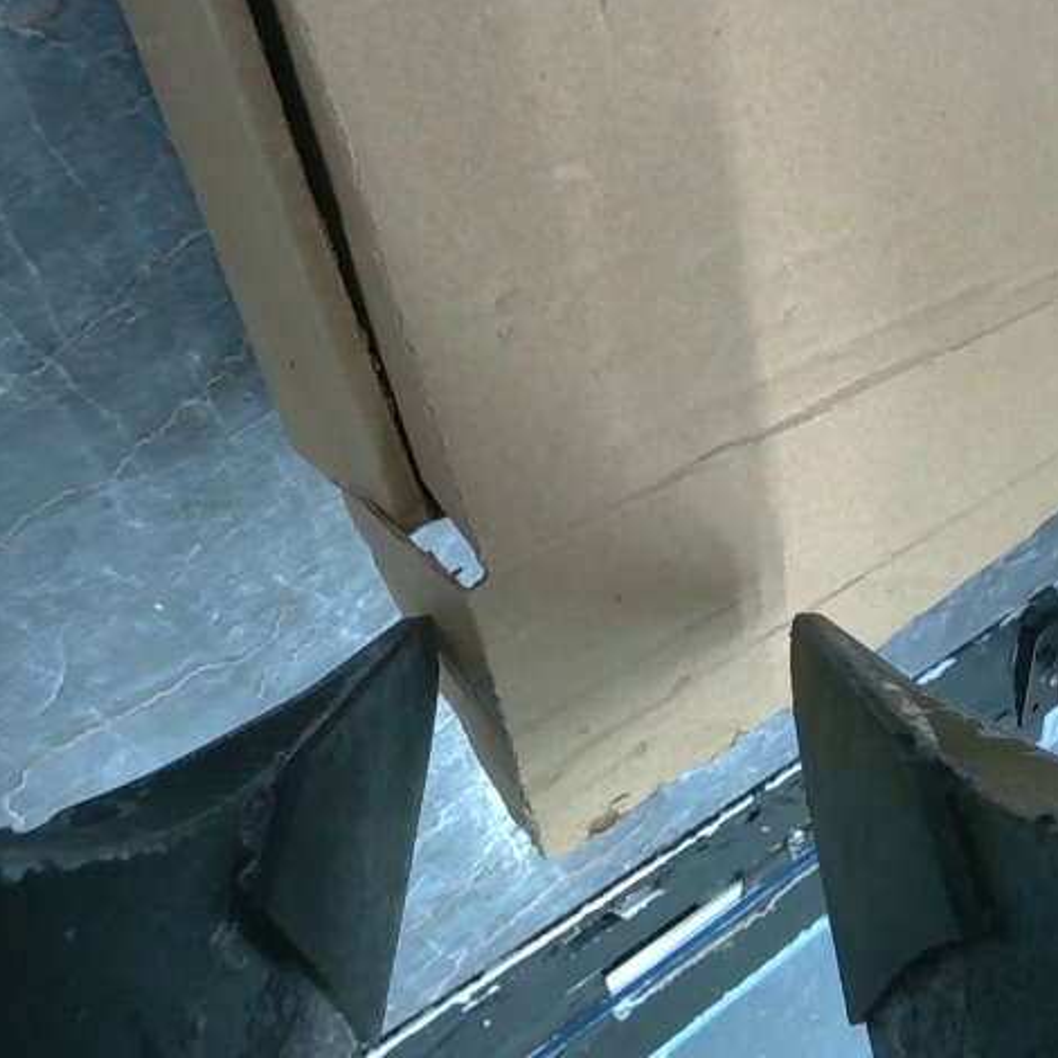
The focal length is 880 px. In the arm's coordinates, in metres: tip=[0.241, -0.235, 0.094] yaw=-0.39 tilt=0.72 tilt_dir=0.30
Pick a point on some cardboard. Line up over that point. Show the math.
Cardboard: at (775, 291)
Where the gripper would land: (603, 629)
Gap right in the image ≈ 0.020 m
Gap up in the image ≈ 0.056 m
Image right, in the arm's axes = (cos(yaw), sin(yaw)) = (cos(-0.39), sin(-0.39)) = (0.925, -0.380)
Image up, in the arm's axes = (-sin(yaw), cos(yaw)) = (0.380, 0.925)
Move = gap right · image right + gap up · image up = 0.020 · (0.925, -0.380) + 0.056 · (0.380, 0.925) = (0.040, 0.044) m
Goal = tip + move = (0.241, -0.235) + (0.040, 0.044) = (0.281, -0.191) m
Distance to move = √(0.040² + 0.044²) = 0.059 m
Already lined up (within 0.02 m)? 0.059 ≥ 0.02, so no
